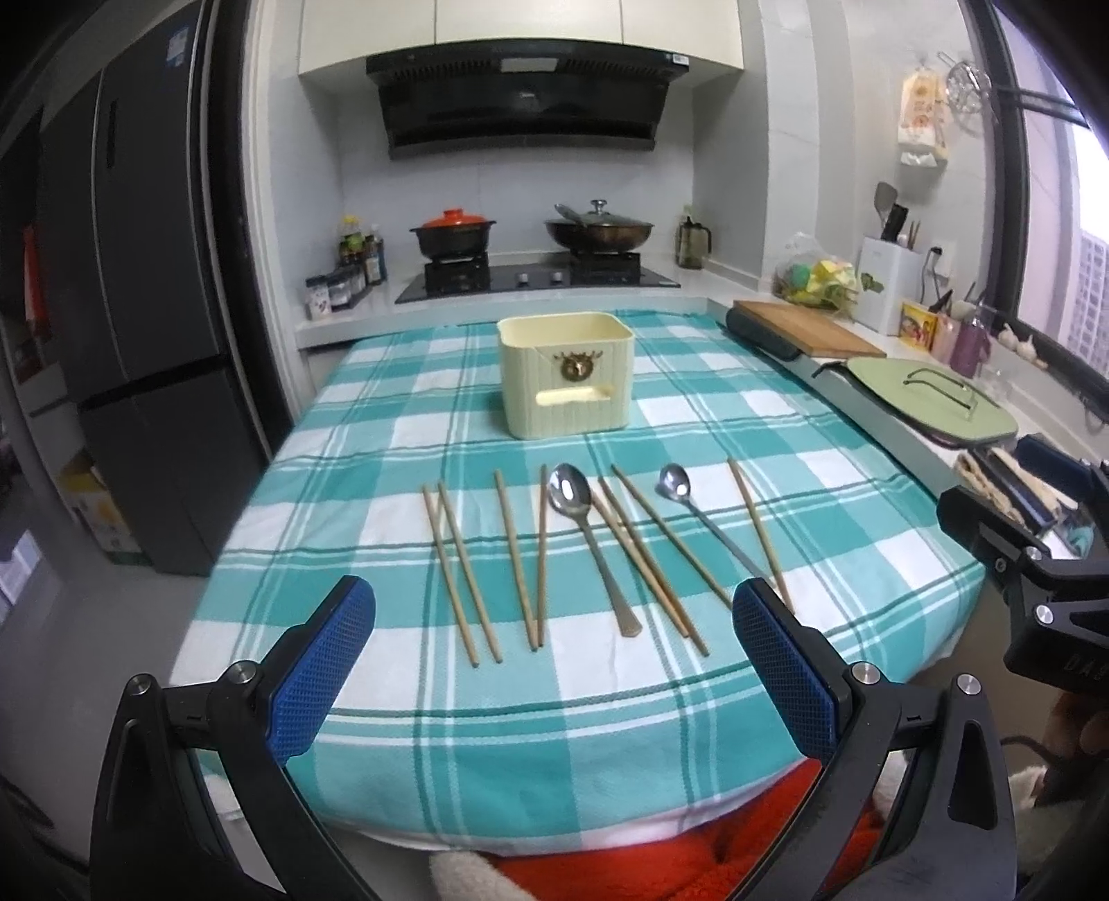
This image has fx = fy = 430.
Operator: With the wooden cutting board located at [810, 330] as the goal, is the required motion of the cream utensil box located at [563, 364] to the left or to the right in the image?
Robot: right
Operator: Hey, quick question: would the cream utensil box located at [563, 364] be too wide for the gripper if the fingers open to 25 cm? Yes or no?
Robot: No.
